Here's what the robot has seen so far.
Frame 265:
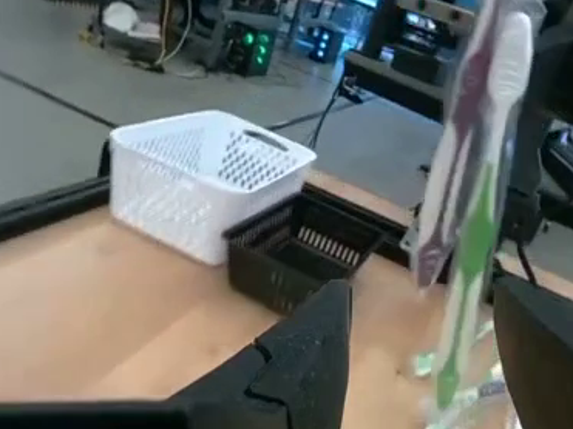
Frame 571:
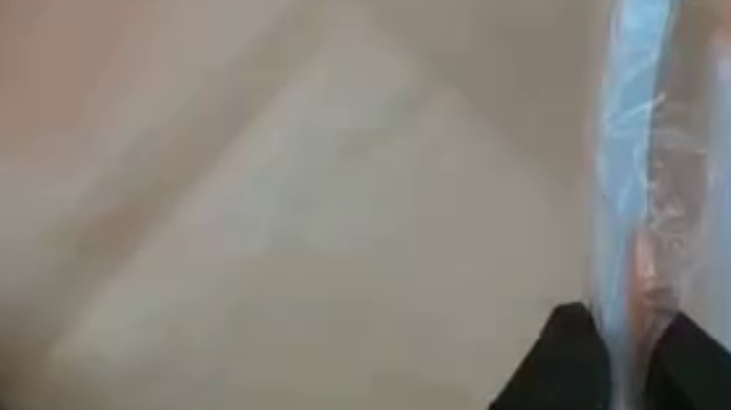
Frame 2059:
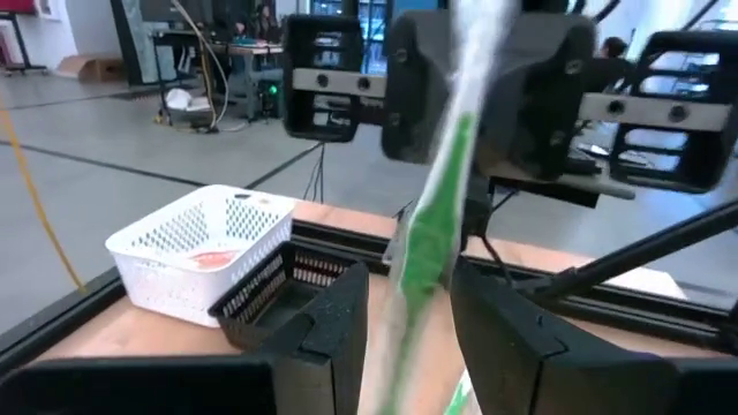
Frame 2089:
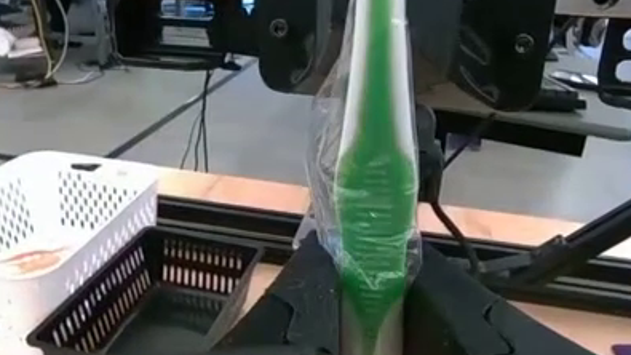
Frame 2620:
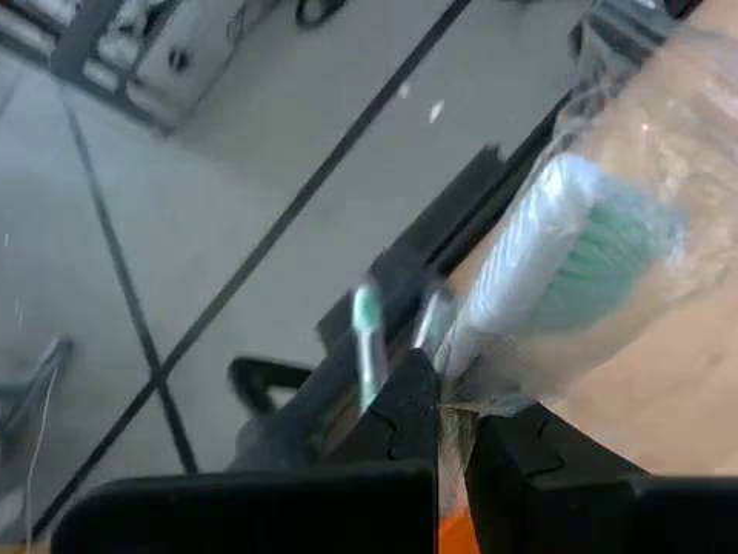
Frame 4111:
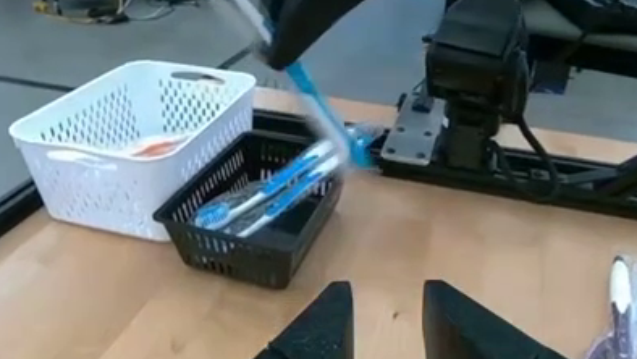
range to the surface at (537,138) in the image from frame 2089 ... 0.8 m
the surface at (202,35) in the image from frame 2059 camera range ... 3.9 m
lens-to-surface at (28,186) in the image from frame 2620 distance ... 3.4 m
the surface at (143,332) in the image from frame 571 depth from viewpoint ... 0.2 m
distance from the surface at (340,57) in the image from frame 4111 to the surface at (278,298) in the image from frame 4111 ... 3.0 m
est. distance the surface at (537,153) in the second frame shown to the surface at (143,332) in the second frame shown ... 0.1 m
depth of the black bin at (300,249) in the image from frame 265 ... 0.6 m
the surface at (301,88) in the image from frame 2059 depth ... 0.2 m
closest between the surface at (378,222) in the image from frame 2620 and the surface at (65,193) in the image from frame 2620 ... The surface at (378,222) in the image from frame 2620
